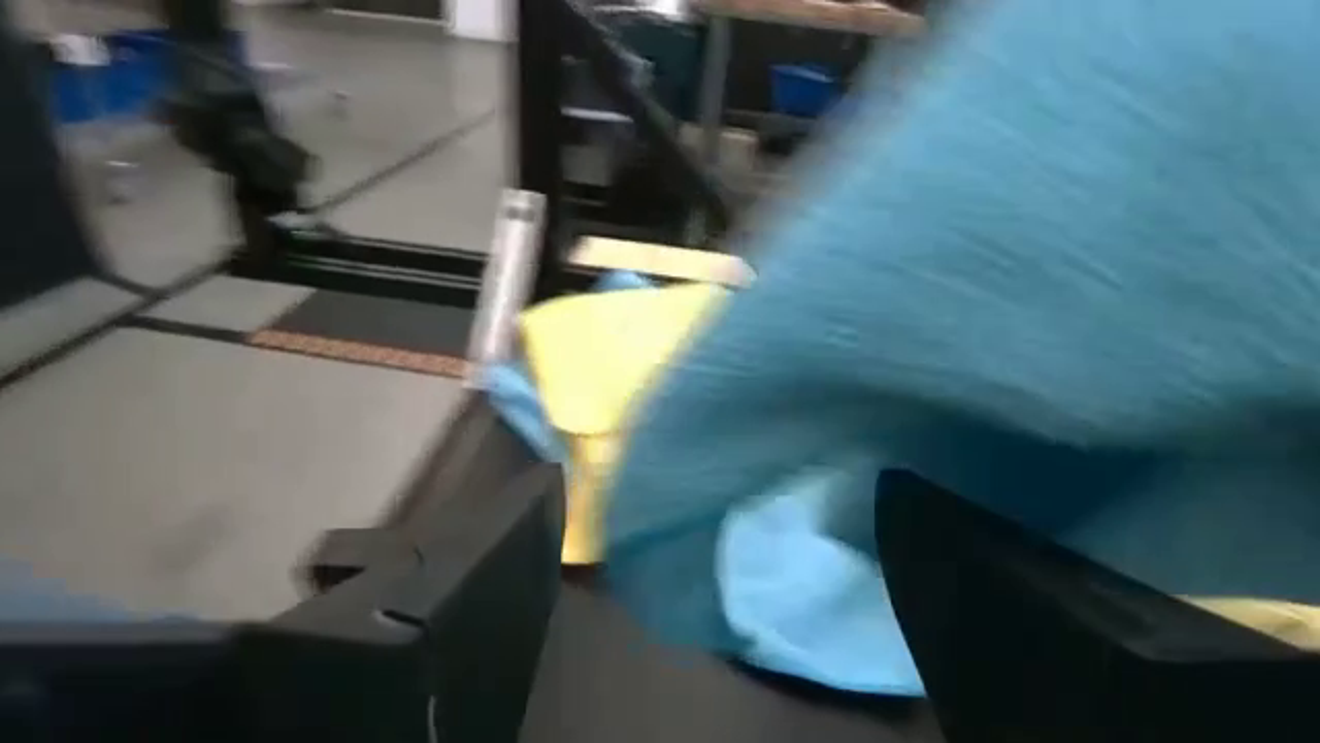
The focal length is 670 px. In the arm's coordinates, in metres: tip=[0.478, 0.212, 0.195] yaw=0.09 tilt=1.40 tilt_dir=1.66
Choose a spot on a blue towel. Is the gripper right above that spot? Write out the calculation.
Blue towel: at (1019, 327)
Spot straight below the gripper: (728, 489)
Error right in the image ~ 0.031 m
Error up in the image ~ -0.014 m, after correcting for the viewing angle (in raw pixels, the point is above the landing spot)
Image right, in the arm's axes = (cos(yaw), sin(yaw)) = (cos(0.09), sin(0.09)) = (0.996, 0.090)
Image up, in the arm's axes = (-sin(yaw), cos(yaw)) = (-0.090, 0.996)
Move = error right * image right + error up * image up = 0.031 * (0.996, 0.090) + (-0.014) * (-0.090, 0.996) = (0.032, -0.011) m
Target = tip + move = (0.478, 0.212) + (0.032, -0.011) = (0.510, 0.201) m
Distance to move = sqrt(0.032**2 + (-0.011)**2) = 0.034 m
Lined up (within 0.02 m)? 0.034 >= 0.02, so no
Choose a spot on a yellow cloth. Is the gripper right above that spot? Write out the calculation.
Yellow cloth: at (603, 339)
Spot straight below the gripper: (728, 489)
Error right in the image ~ -0.048 m
Error up in the image ~ 0.304 m
Image right, in the arm's axes = (cos(yaw), sin(yaw)) = (cos(0.09), sin(0.09)) = (0.996, 0.090)
Image up, in the arm's axes = (-sin(yaw), cos(yaw)) = (-0.090, 0.996)
Move = error right * image right + error up * image up = -0.048 * (0.996, 0.090) + 0.304 * (-0.090, 0.996) = (-0.075, 0.298) m
Target = tip + move = (0.478, 0.212) + (-0.075, 0.298) = (0.403, 0.510) m
Distance to move = sqrt((-0.075)**2 + 0.298**2) = 0.307 m
Lined up (within 0.02 m)? 0.307 >= 0.02, so no
